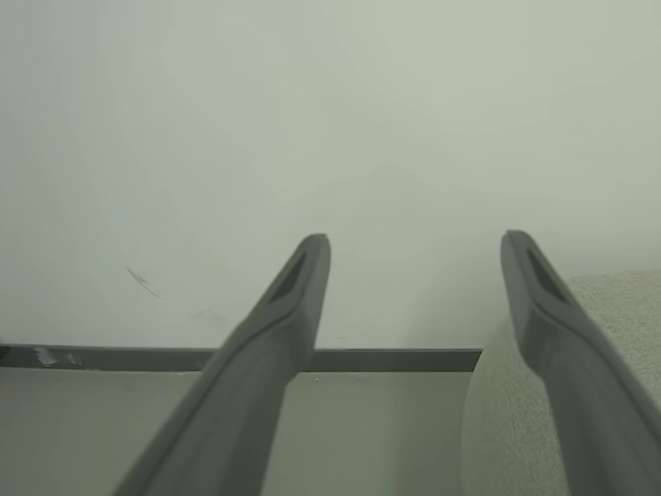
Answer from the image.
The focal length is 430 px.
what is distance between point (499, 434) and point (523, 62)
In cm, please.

37.5

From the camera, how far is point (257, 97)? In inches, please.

20.2

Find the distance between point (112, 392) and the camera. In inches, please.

28.2

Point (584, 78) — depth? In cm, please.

44.2

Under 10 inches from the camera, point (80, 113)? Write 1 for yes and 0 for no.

0

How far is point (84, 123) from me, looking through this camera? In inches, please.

22.1

